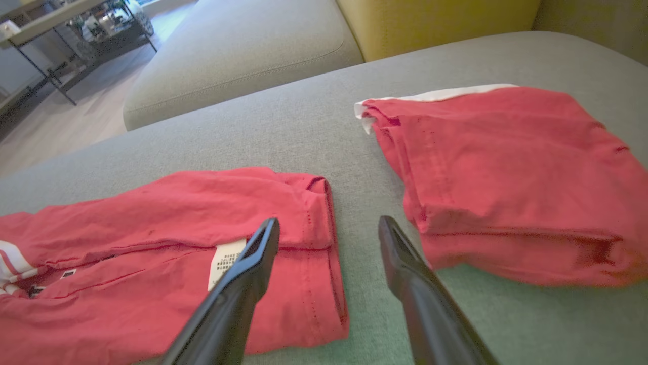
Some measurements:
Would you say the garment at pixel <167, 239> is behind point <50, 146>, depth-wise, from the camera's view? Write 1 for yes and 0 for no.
0
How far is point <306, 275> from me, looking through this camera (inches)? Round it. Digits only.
6
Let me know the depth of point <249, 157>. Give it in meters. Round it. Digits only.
0.27
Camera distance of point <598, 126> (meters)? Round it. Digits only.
0.16
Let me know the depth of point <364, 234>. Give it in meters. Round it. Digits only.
0.19
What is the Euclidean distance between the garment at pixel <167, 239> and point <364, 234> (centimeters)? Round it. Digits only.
15
